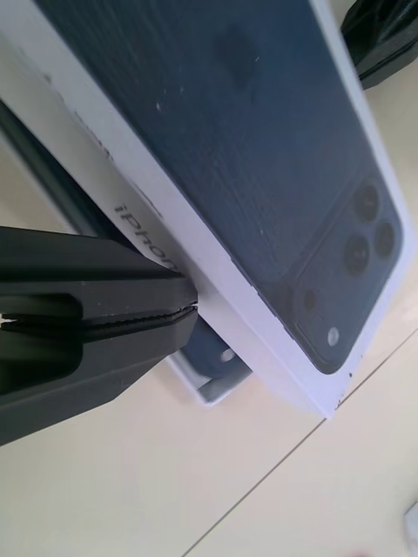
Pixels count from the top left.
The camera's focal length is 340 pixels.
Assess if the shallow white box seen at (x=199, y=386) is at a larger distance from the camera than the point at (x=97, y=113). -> yes
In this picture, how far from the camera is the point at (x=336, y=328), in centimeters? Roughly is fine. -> about 12 cm
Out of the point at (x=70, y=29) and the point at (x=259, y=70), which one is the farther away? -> the point at (x=259, y=70)
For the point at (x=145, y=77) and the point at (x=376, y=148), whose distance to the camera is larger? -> the point at (x=376, y=148)
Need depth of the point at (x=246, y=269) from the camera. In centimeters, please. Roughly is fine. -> about 9 cm
